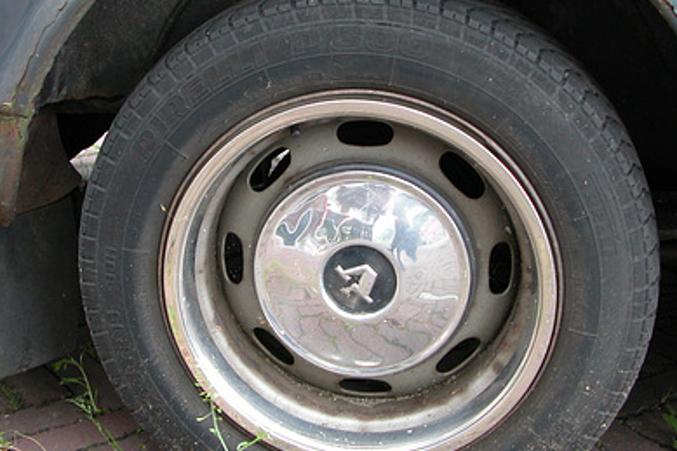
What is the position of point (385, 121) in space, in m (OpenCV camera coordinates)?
(0.09, -0.20, 1.83)

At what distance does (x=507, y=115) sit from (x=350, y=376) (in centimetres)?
63

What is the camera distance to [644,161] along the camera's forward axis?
2.31 meters

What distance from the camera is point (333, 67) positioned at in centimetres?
175

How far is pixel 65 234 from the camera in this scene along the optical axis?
217cm

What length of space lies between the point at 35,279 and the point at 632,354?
1251mm

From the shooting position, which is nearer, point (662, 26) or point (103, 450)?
point (662, 26)

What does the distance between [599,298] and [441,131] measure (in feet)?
1.38

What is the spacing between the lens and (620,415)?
243cm

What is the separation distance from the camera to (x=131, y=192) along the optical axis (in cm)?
185

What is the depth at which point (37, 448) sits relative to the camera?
2218mm

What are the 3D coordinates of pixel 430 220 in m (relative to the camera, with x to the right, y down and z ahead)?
(0.18, -0.01, 1.90)

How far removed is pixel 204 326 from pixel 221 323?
0.05 metres

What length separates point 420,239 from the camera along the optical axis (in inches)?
74.6

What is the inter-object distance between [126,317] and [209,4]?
671mm

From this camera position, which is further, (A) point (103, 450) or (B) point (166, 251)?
(A) point (103, 450)

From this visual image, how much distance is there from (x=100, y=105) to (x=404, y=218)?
0.71m

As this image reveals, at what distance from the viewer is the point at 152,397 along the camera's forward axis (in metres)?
1.97

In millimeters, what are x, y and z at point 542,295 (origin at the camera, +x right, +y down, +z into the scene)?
(379, 129, 1849)

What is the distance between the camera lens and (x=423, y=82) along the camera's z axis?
1748 mm
